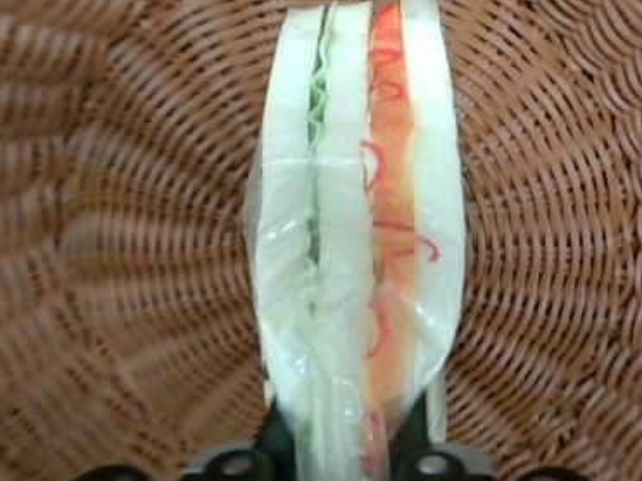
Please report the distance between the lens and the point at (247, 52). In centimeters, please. Approximately 24.3 cm.
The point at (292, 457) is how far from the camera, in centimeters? Approximately 14.3 cm.
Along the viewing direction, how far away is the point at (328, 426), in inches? Approximately 5.4 in.
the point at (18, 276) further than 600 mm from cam No.
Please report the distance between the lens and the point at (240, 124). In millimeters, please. Approximately 251 mm.
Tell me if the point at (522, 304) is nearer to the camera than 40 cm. Yes.
